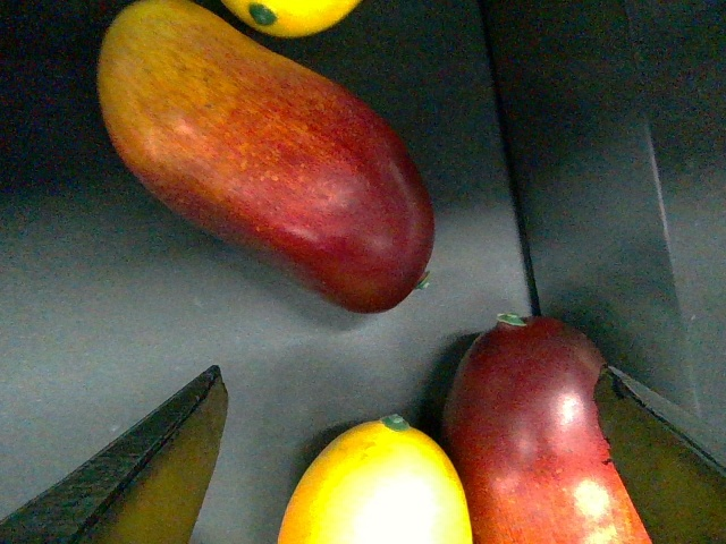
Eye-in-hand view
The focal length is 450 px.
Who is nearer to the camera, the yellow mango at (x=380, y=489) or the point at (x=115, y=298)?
The yellow mango at (x=380, y=489).
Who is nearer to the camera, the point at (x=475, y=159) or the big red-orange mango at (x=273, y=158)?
The big red-orange mango at (x=273, y=158).
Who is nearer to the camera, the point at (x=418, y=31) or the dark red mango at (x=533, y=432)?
The dark red mango at (x=533, y=432).
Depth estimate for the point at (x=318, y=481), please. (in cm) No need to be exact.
~13 cm.
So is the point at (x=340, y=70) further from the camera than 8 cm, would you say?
Yes.
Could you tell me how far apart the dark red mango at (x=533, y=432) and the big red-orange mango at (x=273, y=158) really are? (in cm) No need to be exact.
~11 cm.
